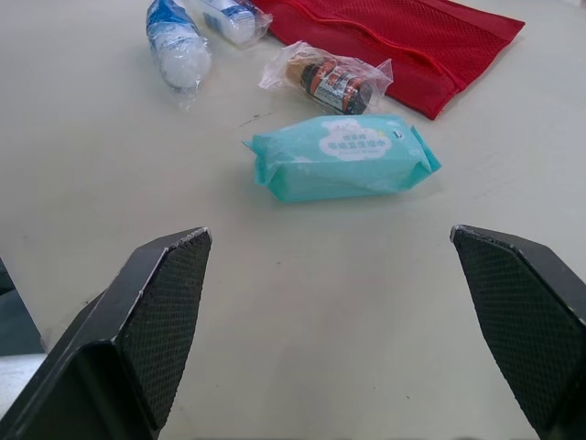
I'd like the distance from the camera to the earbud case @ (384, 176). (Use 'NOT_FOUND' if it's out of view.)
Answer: NOT_FOUND
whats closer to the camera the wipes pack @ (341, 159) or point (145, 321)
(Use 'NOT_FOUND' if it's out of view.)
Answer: point (145, 321)
